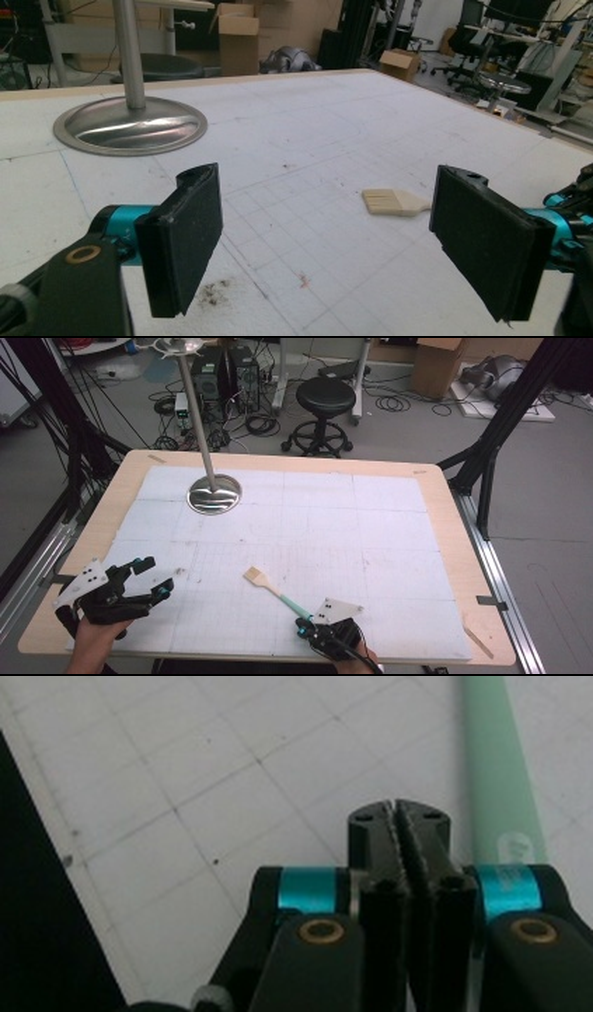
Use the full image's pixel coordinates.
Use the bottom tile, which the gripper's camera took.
In this image, the depth of the surface at column 502, row 754 is roughly 12.4 cm.
Between the surface at column 369, row 897 and the handle near column 492, row 720, the one lying at greater depth is the handle near column 492, row 720.
The depth of the surface at column 66, row 682 exceeds that of the surface at column 499, row 991 by 9.6 cm.
The z-distance from the camera to the surface at column 405, row 677 is 14.2 cm.
When the surface at column 80, row 679 and the surface at column 334, row 771 are compared by camera distance, the farther is the surface at column 80, row 679.
The direct distance between the handle near column 492, row 720 and the surface at column 499, row 991 works out to 8.6 cm.
